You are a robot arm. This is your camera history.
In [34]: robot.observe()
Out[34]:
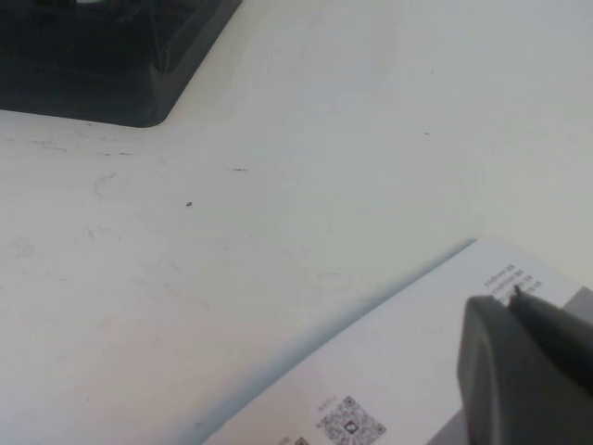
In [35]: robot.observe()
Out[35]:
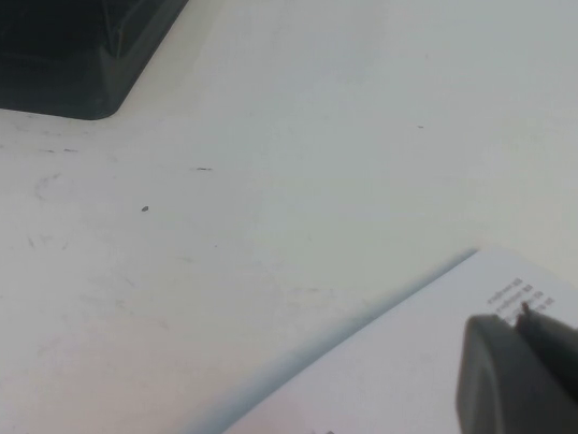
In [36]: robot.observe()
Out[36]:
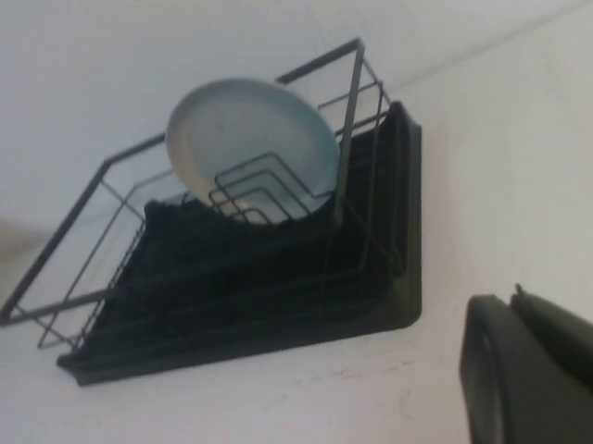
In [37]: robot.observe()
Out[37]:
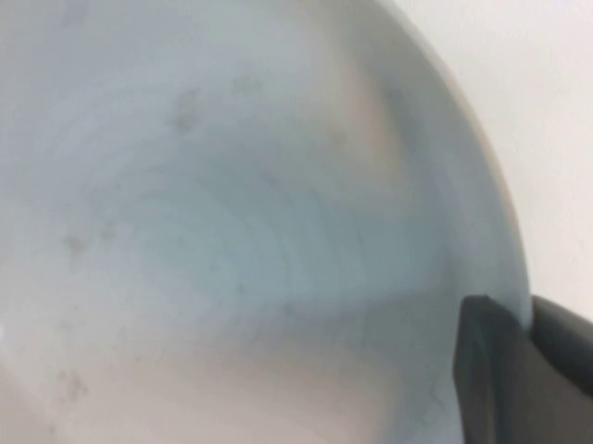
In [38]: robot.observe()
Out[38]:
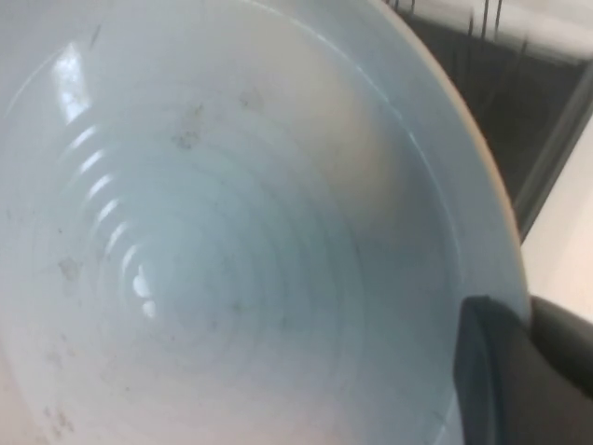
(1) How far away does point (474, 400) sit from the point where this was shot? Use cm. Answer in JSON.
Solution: {"result_cm": 10.4}
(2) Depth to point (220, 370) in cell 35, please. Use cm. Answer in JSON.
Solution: {"result_cm": 26.5}
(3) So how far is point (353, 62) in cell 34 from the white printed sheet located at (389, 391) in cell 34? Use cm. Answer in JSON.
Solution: {"result_cm": 34.9}
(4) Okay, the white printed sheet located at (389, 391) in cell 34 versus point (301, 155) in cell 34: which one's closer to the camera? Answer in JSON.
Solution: {"result": "white printed sheet located at (389, 391) in cell 34"}
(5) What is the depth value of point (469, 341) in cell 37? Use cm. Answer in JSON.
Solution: {"result_cm": 10.4}
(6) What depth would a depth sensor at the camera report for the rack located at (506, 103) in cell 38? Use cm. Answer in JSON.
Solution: {"result_cm": 51.2}
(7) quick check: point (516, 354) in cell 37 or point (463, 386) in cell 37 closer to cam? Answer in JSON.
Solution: {"result": "point (516, 354) in cell 37"}
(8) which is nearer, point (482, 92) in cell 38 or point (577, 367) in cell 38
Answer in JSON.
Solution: {"result": "point (577, 367) in cell 38"}
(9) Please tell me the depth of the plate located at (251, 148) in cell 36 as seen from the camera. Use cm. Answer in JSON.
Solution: {"result_cm": 58.6}
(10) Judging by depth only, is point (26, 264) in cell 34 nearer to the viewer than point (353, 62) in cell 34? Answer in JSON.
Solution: {"result": true}
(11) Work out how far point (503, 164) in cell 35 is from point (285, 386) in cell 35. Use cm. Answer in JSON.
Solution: {"result_cm": 21.6}
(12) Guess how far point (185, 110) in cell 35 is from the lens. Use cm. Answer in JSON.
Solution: {"result_cm": 42.7}
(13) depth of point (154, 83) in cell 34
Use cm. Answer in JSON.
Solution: {"result_cm": 40.0}
